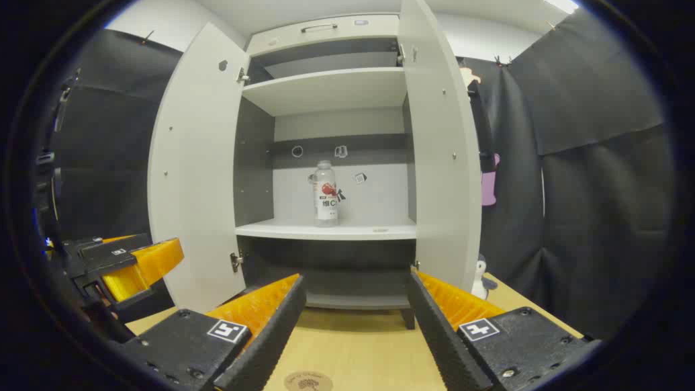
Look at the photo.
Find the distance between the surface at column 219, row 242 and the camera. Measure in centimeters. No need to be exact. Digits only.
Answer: 45
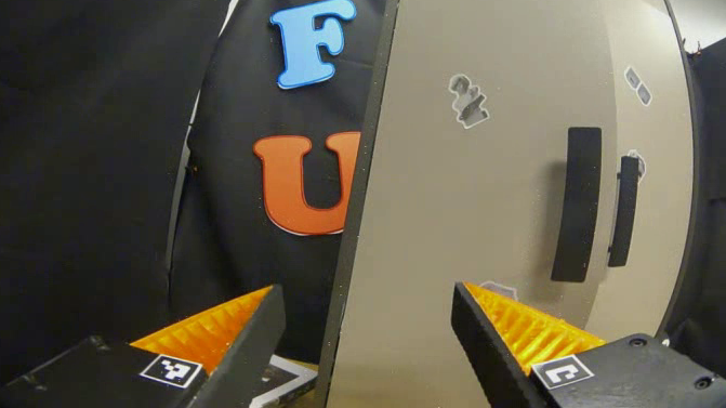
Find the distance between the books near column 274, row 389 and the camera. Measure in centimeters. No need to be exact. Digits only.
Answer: 53
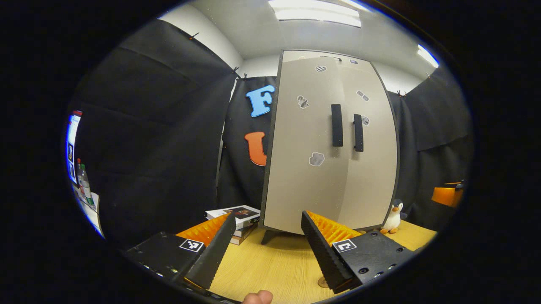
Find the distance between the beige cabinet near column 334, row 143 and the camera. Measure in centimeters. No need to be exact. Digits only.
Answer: 35
